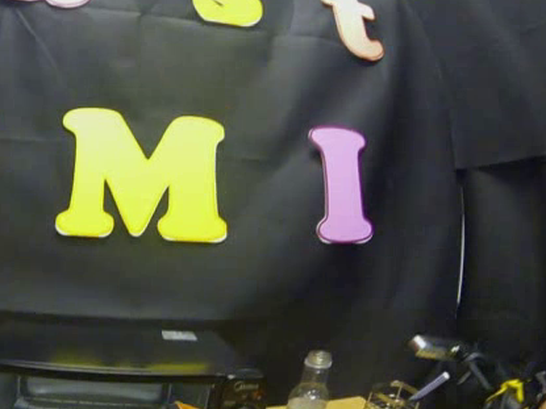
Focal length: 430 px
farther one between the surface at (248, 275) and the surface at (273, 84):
surface at (273, 84)
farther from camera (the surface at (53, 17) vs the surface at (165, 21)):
surface at (165, 21)
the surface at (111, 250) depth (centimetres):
71.3
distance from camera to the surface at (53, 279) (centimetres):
65.4
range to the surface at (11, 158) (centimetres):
66.3
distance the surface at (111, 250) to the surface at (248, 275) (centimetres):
27.3
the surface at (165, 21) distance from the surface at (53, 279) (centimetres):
69.6
